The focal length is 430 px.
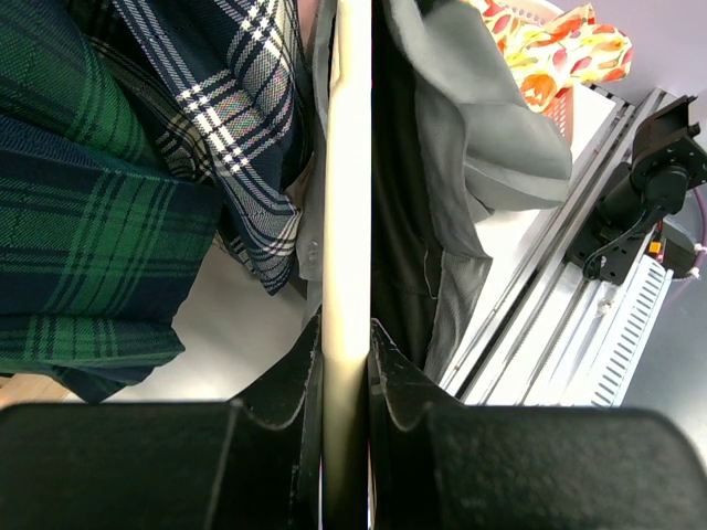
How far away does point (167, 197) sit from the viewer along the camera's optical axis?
200mm

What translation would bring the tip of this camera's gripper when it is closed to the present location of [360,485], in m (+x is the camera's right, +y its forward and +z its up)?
(0.003, -0.048, -0.032)

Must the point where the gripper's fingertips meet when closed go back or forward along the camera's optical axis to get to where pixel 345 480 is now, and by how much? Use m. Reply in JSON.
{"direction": "back", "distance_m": 0.047}

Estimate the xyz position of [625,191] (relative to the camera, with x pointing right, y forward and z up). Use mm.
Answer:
(310, 489, 89)

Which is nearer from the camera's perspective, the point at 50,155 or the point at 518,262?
the point at 50,155

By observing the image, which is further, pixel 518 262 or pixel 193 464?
pixel 518 262

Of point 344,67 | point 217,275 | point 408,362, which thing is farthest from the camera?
point 217,275

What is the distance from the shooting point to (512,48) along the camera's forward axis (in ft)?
1.83

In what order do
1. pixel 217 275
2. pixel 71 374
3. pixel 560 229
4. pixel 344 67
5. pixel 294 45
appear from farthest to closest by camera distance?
pixel 560 229 → pixel 217 275 → pixel 71 374 → pixel 294 45 → pixel 344 67

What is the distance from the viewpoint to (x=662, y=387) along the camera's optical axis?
1.439 ft

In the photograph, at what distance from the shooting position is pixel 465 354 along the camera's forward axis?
17.37 inches

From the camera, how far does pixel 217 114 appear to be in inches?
7.00

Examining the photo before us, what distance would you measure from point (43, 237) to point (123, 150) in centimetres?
5.5

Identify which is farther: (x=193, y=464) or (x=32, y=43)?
(x=32, y=43)

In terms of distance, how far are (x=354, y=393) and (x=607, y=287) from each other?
484 mm

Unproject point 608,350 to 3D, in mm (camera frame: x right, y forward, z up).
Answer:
(268, 452, -86)

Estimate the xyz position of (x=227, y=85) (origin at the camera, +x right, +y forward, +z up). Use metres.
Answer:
(-0.054, 0.179, 0.077)

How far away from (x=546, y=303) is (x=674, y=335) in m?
0.15

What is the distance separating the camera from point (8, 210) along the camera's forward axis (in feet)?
0.49

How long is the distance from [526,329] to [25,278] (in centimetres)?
43.1

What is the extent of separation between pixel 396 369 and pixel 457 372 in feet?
1.18

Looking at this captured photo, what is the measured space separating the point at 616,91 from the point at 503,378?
0.56 meters

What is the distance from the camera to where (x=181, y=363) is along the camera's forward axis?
1.307 ft

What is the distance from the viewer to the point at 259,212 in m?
0.21

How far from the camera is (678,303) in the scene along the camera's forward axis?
0.49 metres

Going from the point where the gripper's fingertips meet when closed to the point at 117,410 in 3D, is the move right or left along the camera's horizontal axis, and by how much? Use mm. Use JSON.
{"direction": "left", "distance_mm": 17}

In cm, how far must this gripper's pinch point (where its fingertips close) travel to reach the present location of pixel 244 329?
29.4
